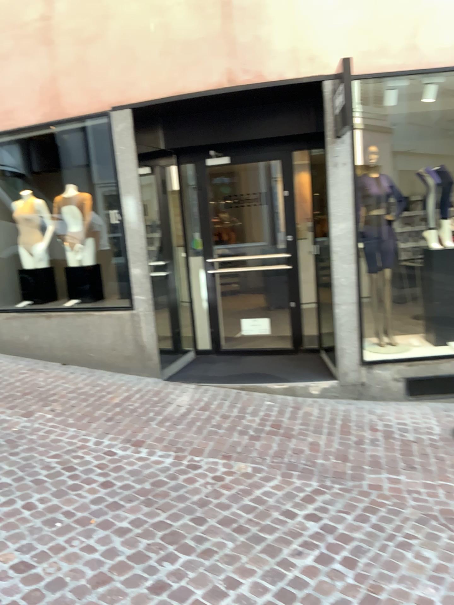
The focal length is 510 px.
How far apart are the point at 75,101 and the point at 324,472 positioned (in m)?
3.81

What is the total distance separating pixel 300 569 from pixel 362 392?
241 cm

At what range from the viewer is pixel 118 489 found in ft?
9.61

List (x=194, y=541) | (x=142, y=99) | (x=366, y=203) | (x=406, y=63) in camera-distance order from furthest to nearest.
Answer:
(x=366, y=203)
(x=142, y=99)
(x=406, y=63)
(x=194, y=541)

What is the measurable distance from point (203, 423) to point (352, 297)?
1640 millimetres

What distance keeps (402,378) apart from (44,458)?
298 cm

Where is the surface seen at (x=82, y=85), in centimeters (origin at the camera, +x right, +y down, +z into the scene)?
(-131, -195, 459)

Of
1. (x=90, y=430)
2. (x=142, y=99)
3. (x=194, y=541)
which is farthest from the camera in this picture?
(x=142, y=99)

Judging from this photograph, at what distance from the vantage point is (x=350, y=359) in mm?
4453

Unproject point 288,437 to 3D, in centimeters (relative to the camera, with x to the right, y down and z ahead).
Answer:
(44, 100, 372)

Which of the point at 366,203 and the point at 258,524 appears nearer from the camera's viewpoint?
the point at 258,524

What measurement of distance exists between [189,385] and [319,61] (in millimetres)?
2967

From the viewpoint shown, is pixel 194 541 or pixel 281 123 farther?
pixel 281 123

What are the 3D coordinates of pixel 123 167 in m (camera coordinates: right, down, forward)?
(-0.95, -1.20, 4.58)

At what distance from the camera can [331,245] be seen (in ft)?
14.3

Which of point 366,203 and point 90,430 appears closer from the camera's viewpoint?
point 90,430

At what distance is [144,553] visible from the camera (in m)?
2.35

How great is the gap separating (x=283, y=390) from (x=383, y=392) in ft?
2.85

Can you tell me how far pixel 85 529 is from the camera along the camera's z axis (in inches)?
99.1

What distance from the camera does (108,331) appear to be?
16.2ft

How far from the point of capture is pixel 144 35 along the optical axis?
14.1 feet

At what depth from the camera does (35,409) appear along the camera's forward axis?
410 centimetres

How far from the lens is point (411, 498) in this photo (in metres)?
2.93
